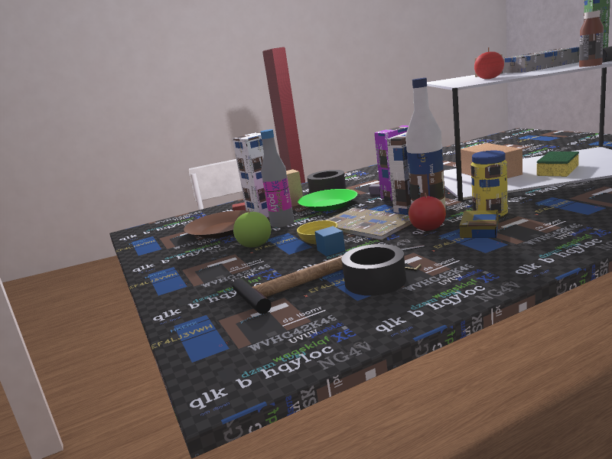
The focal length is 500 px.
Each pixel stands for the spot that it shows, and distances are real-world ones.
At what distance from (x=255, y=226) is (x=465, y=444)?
1.172 metres

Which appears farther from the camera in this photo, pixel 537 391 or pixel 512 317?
pixel 512 317

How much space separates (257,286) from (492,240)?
454 mm

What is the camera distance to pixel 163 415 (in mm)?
2089

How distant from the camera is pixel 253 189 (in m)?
1.280

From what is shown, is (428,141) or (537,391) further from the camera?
(537,391)

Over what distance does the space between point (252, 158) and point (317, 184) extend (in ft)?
0.827

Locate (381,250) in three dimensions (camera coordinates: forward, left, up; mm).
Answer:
(871, -132, -37)

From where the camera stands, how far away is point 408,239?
101.8 cm

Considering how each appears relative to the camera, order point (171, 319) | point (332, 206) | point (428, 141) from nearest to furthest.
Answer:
point (171, 319)
point (428, 141)
point (332, 206)

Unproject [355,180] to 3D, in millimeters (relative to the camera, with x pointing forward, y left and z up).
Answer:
(1553, -154, 154)

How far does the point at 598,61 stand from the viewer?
1128 mm

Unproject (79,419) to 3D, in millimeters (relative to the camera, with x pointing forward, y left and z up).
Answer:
(2144, 975, -817)

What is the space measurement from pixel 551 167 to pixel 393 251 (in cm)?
65.3

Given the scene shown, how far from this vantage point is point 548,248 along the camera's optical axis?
0.878 meters

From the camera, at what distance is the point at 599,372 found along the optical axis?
1.943 meters

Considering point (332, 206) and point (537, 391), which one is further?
point (537, 391)

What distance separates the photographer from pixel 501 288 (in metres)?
0.766

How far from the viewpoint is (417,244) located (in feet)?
3.228

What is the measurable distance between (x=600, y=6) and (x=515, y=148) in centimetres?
38.4

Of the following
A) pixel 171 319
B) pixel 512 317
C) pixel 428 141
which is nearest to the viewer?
pixel 171 319

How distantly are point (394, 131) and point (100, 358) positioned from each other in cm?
209.4

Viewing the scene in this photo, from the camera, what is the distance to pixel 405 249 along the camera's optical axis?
96.4 centimetres
